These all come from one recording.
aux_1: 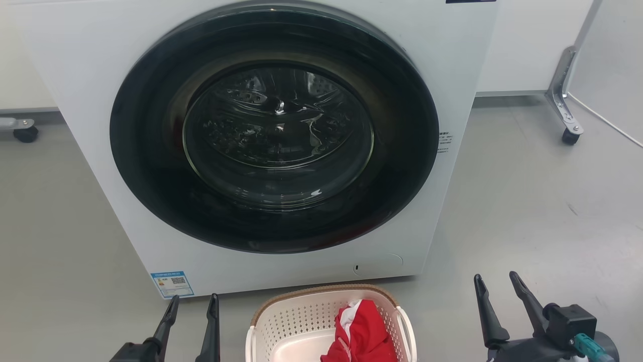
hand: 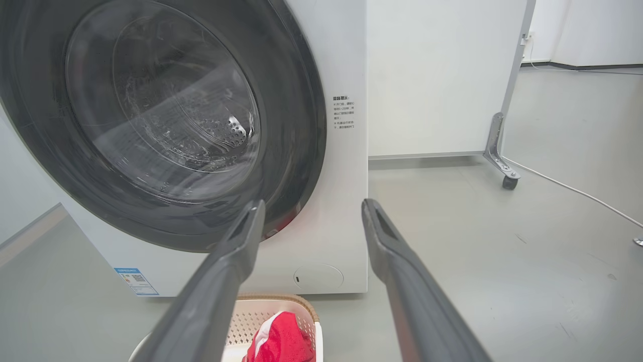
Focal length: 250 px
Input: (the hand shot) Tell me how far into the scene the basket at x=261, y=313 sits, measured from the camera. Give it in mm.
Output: 508mm
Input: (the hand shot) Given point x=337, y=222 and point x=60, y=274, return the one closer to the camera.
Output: point x=337, y=222
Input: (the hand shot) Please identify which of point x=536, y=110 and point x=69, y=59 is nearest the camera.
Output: point x=69, y=59
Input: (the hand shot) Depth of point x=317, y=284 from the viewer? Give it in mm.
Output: 587mm
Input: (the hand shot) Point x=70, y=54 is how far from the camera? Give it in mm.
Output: 332mm
